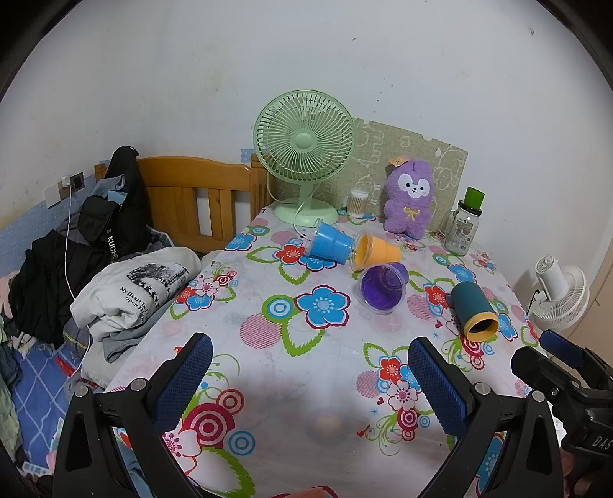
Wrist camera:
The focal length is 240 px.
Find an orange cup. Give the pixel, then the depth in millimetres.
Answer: [377, 251], 409 mm
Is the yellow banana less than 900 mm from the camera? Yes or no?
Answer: I can't answer that: there isn't a yellow banana in the photo.
